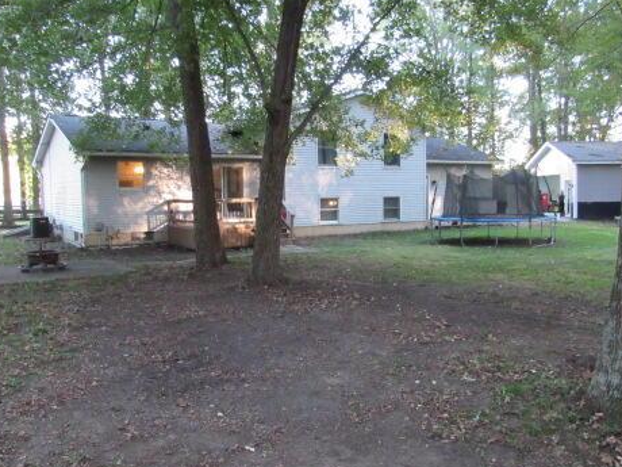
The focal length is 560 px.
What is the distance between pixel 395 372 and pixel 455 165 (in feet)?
67.9

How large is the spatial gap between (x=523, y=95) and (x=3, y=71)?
36661 mm

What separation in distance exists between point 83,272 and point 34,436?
27.2 ft

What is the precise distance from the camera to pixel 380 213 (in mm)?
22218

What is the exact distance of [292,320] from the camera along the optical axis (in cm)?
707

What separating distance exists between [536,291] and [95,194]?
42.9 ft

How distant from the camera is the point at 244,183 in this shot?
1936cm

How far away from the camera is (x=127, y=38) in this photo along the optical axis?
10379mm

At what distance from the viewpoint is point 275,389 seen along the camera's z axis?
4904 mm

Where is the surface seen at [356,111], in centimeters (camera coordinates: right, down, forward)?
(172, -461, 2121)

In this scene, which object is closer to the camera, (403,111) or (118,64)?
(118,64)

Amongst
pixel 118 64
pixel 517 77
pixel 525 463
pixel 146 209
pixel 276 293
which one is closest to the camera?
pixel 525 463

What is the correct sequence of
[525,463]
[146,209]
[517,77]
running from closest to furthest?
[525,463], [146,209], [517,77]

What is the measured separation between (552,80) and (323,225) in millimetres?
25279

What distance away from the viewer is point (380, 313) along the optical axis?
7.31 m

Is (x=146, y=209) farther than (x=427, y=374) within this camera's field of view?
Yes

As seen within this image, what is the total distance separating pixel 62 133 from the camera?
58.2 ft

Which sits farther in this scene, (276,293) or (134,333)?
(276,293)

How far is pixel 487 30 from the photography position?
32.9 feet

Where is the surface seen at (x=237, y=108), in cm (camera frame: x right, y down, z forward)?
(-173, -293, 1326)

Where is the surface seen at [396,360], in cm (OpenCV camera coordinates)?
(84, 123, 543)

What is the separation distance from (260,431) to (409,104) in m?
9.82

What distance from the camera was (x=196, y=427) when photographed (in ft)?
13.8
